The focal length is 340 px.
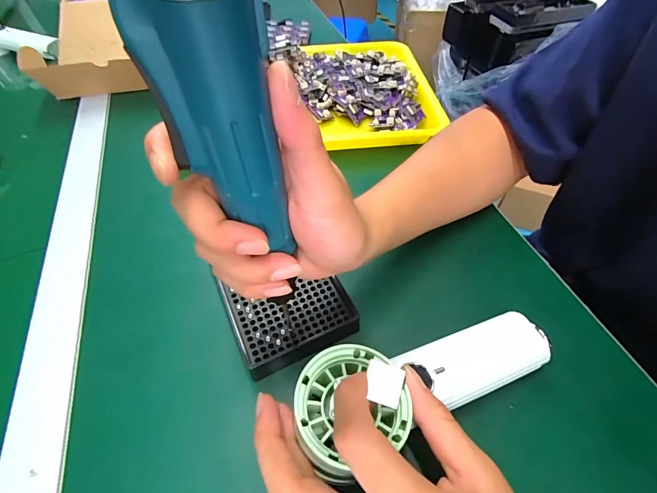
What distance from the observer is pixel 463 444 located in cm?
17.3

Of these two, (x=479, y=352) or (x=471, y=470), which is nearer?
(x=471, y=470)

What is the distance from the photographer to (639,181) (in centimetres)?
23.6

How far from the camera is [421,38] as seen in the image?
1550 mm

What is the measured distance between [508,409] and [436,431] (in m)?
0.087

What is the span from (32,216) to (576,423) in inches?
25.35

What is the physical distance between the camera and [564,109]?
25.8 centimetres

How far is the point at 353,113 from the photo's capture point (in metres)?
0.440

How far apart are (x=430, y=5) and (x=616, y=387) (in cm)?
181.2

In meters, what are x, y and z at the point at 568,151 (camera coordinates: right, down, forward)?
(0.195, -0.077, 0.277)

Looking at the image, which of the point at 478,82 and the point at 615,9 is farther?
the point at 478,82

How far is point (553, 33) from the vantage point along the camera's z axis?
3.710ft

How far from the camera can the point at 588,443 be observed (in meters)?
0.223

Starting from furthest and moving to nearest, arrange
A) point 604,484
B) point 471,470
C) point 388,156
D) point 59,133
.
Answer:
point 59,133 > point 388,156 > point 604,484 > point 471,470

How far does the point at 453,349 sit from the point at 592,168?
0.186m

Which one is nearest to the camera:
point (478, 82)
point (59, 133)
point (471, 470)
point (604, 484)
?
point (471, 470)

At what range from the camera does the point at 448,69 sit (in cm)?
141.5

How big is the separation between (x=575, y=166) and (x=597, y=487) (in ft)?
0.756

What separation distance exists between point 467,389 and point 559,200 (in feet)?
0.719

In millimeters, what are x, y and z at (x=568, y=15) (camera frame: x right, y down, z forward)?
(773, -745, 1104)

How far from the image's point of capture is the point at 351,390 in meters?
0.162

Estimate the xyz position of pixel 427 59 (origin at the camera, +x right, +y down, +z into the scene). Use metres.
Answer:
(0.445, -0.840, 1.538)

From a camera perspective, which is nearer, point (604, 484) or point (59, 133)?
point (604, 484)
